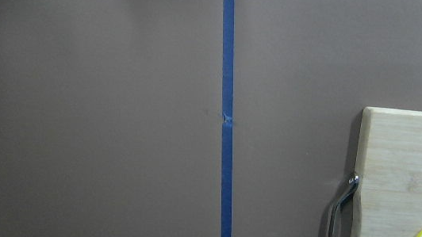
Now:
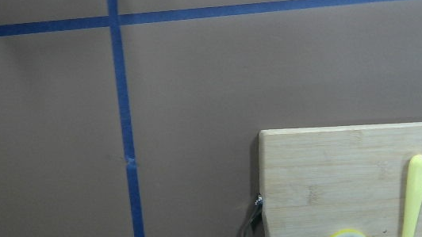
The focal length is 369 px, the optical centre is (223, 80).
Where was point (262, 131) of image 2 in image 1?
[368, 108]
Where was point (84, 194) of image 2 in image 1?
[177, 146]
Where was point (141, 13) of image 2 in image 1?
out of view
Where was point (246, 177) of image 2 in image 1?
[342, 153]
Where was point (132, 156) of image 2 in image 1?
[230, 114]
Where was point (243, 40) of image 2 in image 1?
[361, 6]
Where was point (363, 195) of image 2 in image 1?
out of view
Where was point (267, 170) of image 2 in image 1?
[369, 149]
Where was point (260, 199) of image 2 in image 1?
[356, 178]
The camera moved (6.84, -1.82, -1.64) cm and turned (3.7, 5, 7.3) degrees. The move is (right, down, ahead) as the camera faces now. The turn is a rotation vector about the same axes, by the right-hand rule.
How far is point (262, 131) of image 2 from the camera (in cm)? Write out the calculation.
In image 1: (368, 108)
Lens distortion: small
Corrected for the turn = (368, 108) rotated by (-3.7, -5, -7.3) degrees = (336, 115)
Disparity in x = 336 - 262 = 74 px
Pixels from centre = 336 - 223 = 113 px
Depth = (focal length * move right - pixels from centre * move ahead) / disparity = (369 * 6.84 - 113 * (-1.64)) / 74 = (2523.96 - (-185.32)) / 74 = 2709.28 / 74 = 36.6 cm
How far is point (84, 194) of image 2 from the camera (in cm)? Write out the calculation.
In image 1: (177, 146)
Lens distortion: small
Corrected for the turn = (177, 146) rotated by (-3.7, -5, -7.3) degrees = (154, 180)
Disparity in x = 154 - 84 = 70 px
Pixels from centre = 154 - 223 = -69 px
Depth = (focal length * move right - pixels from centre * move ahead) / disparity = (369 * 6.84 - (-69) * (-1.64)) / 70 = (2523.96 - 113.16) / 70 = 2410.8 / 70 = 34.4 cm
